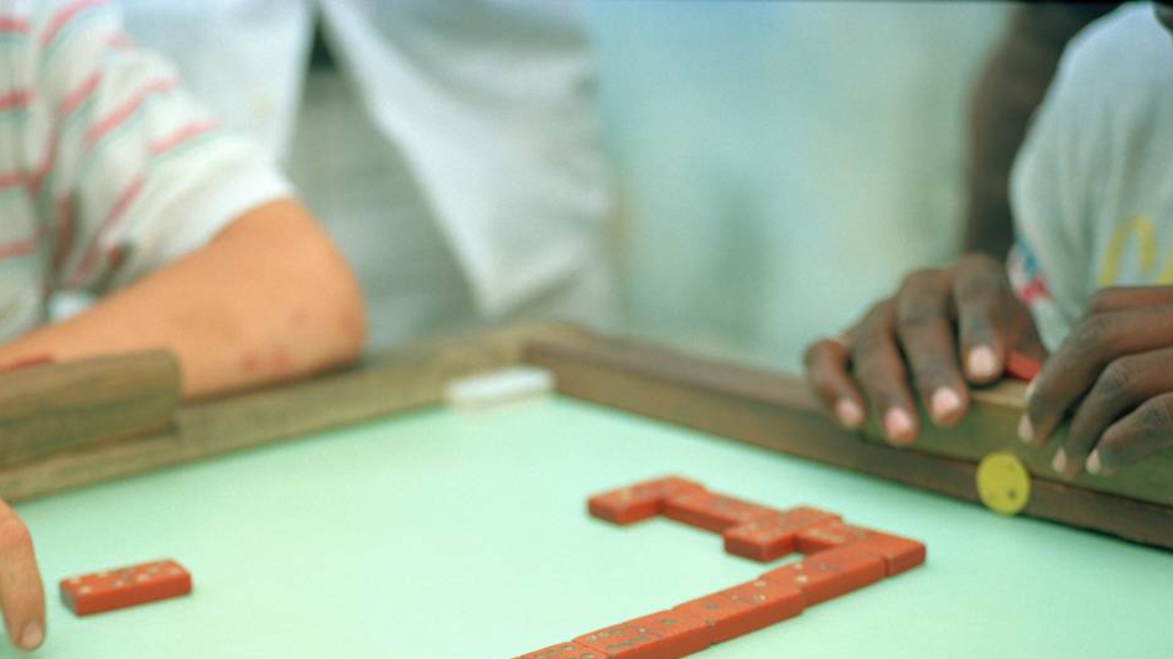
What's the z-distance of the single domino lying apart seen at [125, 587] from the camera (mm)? 974mm
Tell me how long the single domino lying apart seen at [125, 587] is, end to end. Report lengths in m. 0.045m
